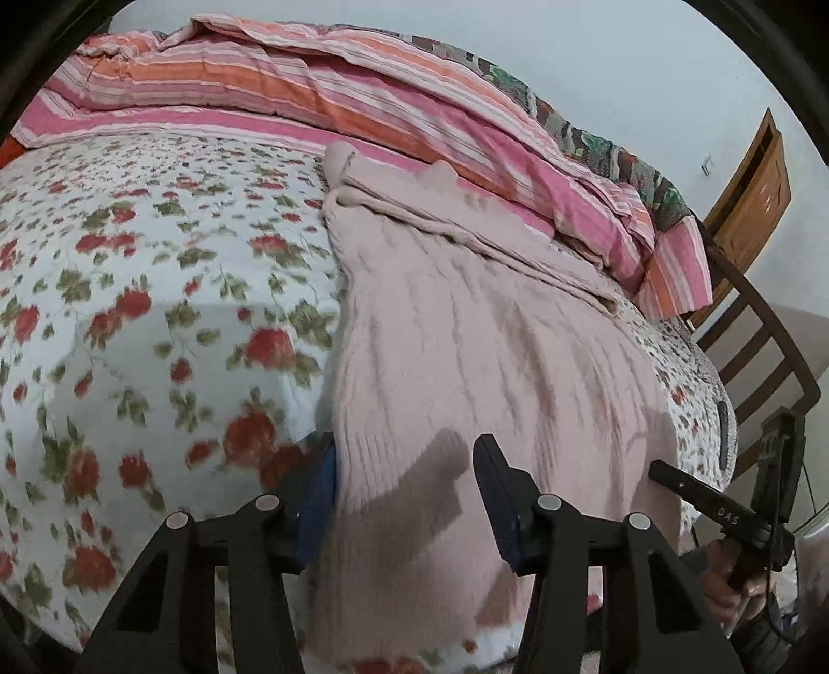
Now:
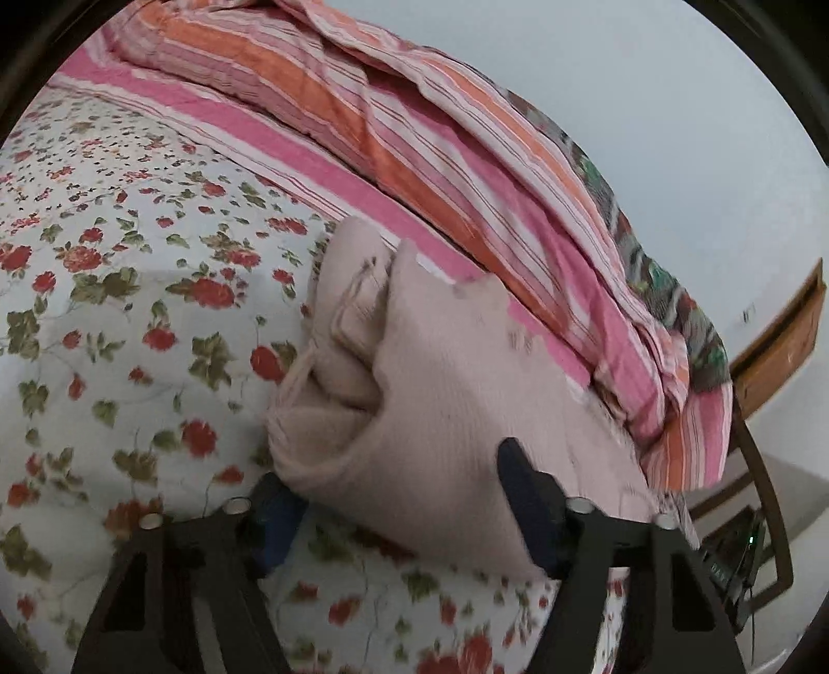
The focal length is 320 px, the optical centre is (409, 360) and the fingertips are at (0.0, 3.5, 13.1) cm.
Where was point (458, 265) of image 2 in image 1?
[413, 165]
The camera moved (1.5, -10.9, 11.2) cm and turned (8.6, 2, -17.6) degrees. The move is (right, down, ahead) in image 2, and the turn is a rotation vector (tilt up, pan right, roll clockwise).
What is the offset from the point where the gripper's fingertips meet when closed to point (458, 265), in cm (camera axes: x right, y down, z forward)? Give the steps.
In image 1: (413, 165)
Lens distortion: too large to triangulate
Depth ≈ 35.0 cm
Right of the camera ≈ 5.6 cm
Down from the camera ≈ -10.8 cm
From the fingertips = (right, down, depth) - fingertips = (5.6, -10.8, 35.0) - (0.0, 3.5, 13.1) = (5.6, -14.3, 21.9) cm
Would closing now pinch that exact spot? no
